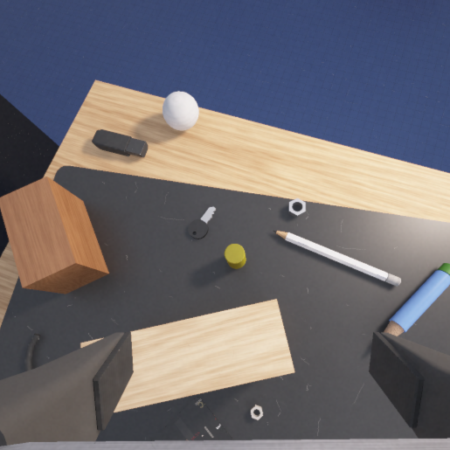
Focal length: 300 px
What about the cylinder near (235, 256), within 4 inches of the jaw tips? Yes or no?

no

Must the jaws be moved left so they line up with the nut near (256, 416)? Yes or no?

no

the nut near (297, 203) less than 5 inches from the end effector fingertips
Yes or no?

no

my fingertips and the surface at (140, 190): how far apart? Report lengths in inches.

about 10.1 inches

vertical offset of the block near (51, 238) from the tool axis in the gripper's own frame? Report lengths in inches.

up: 0.8 inches

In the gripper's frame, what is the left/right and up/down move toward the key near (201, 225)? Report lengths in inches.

left: 1.5 inches, up: 0.9 inches

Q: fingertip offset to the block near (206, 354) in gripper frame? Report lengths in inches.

left: 1.0 inches, down: 2.0 inches, forward: 3.2 inches

